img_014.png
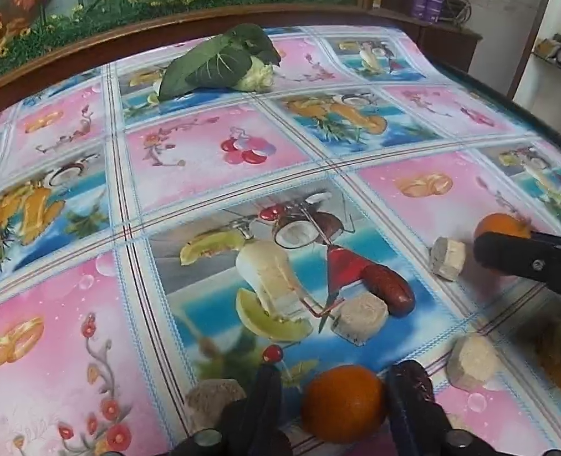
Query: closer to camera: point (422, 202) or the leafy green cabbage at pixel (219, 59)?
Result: point (422, 202)
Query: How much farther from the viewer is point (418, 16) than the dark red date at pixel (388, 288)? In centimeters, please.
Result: approximately 102.9 cm
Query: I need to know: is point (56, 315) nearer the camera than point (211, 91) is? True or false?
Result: true
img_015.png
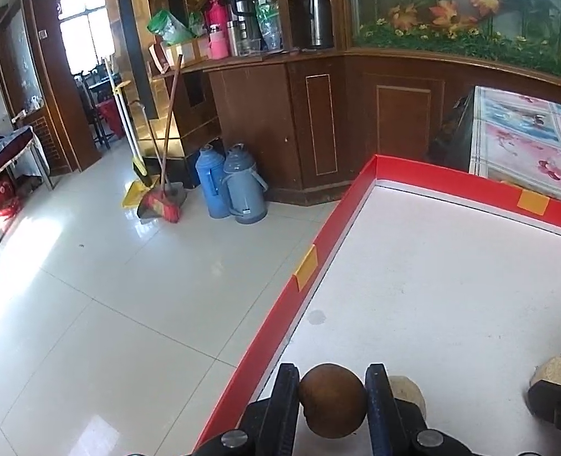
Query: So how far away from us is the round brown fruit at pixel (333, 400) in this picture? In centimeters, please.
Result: approximately 9.9 cm
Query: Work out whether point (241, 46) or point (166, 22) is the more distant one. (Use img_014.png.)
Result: point (166, 22)
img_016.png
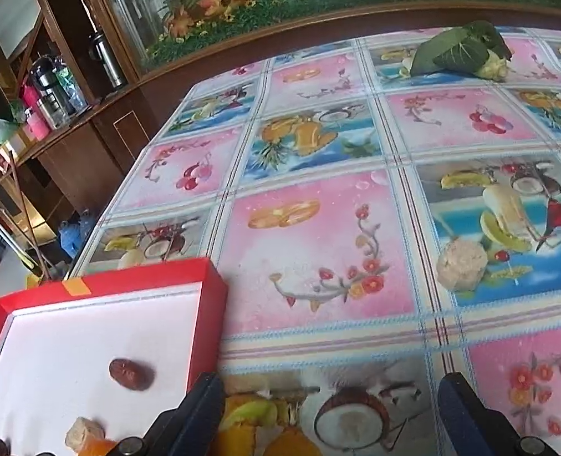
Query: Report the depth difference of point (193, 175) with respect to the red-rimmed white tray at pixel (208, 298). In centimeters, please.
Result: approximately 16.3 cm
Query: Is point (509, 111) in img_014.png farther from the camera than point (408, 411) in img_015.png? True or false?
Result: true
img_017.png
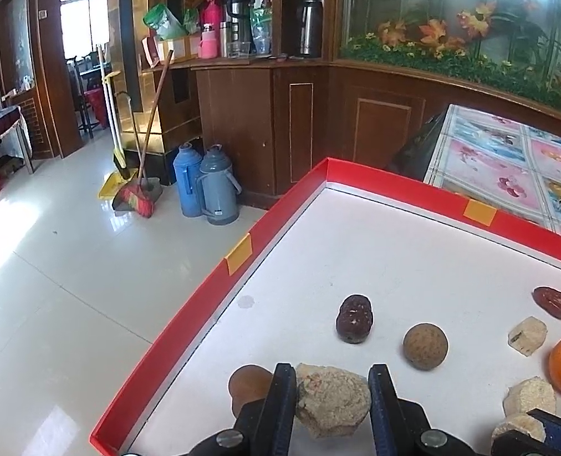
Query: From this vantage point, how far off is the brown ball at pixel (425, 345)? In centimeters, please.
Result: approximately 14.2 cm
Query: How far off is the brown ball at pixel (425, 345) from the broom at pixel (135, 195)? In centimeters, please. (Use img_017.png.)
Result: approximately 188.4 cm
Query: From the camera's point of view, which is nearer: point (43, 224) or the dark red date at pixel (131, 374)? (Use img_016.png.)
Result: the dark red date at pixel (131, 374)
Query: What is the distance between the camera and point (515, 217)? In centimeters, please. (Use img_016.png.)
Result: approximately 18.0 cm
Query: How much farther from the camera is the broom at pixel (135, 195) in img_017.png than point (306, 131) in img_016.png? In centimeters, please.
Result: 145.6 cm
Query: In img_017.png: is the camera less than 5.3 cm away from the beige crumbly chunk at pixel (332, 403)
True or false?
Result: false
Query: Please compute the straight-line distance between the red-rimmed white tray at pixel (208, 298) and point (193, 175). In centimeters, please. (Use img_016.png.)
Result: approximately 19.4 cm
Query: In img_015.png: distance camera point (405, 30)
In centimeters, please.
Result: approximately 114.9 cm
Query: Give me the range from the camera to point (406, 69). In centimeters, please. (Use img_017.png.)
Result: approximately 118.7 cm
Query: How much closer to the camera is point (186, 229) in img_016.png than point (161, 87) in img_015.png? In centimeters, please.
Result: 144.5 cm
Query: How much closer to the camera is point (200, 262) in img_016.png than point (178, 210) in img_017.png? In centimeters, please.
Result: 160.5 cm
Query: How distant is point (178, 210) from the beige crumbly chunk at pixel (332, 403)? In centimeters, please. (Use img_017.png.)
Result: approximately 179.7 cm
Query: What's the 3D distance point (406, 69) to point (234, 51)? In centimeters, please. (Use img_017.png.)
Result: approximately 81.1 cm
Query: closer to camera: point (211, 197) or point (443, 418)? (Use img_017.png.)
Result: point (443, 418)
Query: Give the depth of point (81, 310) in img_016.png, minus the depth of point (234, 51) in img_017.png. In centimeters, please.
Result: -127.3 cm
